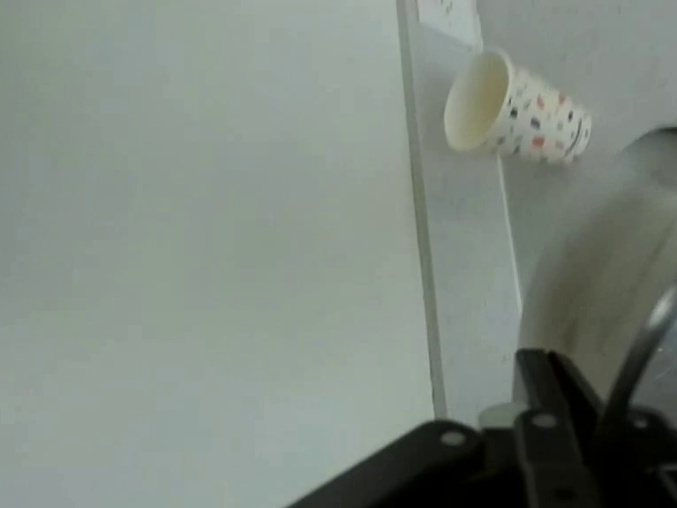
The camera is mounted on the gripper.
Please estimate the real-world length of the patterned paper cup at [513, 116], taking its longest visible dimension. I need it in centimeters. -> 13.1 centimeters
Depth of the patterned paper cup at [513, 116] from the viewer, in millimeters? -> 539 millimeters
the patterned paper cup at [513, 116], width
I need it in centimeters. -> 7.1 centimeters
